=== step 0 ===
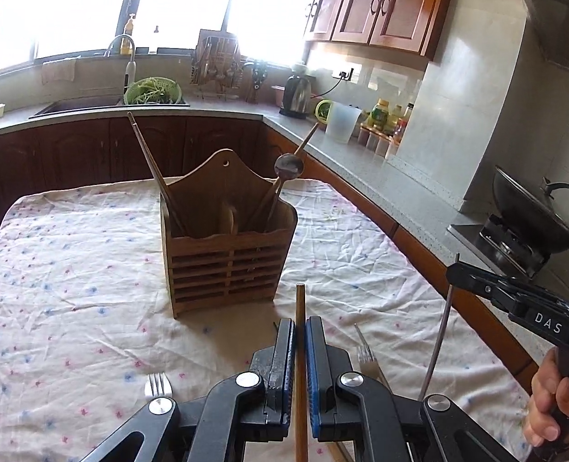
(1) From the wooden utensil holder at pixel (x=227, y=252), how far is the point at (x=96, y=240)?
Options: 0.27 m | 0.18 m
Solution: 0.27 m
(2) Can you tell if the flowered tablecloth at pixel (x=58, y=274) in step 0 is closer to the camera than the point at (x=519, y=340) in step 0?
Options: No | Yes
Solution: Yes
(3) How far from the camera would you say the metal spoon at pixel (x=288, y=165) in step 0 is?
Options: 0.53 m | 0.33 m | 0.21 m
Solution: 0.33 m
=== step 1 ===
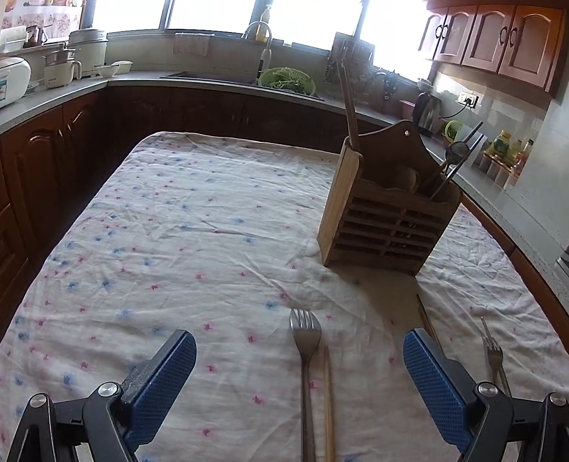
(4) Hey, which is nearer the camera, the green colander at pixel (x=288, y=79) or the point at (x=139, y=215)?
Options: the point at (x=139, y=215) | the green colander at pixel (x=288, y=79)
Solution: the point at (x=139, y=215)
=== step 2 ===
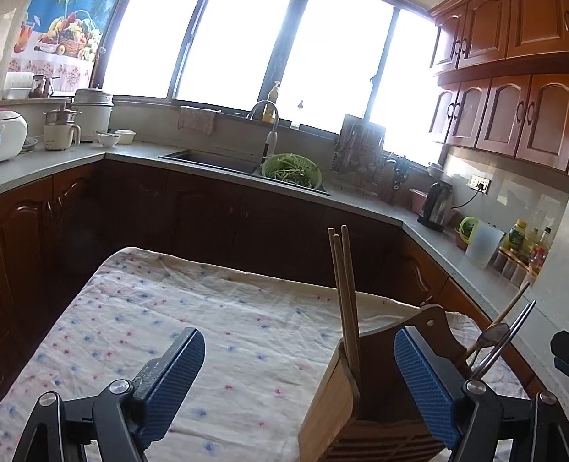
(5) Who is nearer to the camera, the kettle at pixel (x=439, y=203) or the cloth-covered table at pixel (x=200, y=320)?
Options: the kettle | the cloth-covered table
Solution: the cloth-covered table
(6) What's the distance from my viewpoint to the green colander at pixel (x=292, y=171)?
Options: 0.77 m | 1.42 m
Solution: 1.42 m
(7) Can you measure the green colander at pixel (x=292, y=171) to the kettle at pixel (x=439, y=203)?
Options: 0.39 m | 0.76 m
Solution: 0.76 m
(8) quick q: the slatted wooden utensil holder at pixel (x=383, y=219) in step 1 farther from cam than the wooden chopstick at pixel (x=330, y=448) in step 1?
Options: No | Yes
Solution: Yes
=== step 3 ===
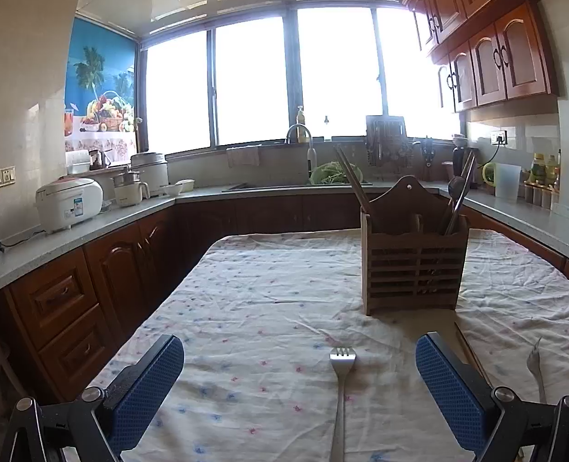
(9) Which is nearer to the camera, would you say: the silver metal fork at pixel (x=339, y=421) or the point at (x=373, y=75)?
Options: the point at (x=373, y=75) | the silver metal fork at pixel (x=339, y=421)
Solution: the silver metal fork at pixel (x=339, y=421)
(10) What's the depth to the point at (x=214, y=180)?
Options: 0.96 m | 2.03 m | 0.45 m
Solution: 2.03 m
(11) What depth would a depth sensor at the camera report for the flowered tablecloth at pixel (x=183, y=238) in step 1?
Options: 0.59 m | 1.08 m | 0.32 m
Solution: 0.32 m
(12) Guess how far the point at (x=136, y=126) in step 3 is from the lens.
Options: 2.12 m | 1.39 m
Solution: 2.12 m
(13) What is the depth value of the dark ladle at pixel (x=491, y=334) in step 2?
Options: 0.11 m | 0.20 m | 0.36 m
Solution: 0.20 m
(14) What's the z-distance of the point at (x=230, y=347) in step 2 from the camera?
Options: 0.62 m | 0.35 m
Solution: 0.35 m
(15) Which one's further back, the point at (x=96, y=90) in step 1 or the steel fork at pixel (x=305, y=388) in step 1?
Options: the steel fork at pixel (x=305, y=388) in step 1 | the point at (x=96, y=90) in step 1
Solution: the point at (x=96, y=90) in step 1
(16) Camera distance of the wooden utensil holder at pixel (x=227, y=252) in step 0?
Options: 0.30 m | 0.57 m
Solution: 0.30 m
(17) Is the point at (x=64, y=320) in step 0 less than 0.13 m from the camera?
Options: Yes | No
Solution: No
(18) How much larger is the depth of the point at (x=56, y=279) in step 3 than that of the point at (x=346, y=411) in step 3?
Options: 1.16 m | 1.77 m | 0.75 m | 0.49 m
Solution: 0.49 m
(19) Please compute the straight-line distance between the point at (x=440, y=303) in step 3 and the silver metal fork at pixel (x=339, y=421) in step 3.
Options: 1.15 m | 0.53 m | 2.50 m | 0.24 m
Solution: 0.24 m
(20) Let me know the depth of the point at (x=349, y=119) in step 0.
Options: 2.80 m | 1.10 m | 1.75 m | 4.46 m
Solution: 1.10 m
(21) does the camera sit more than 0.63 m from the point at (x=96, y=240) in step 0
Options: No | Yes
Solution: No
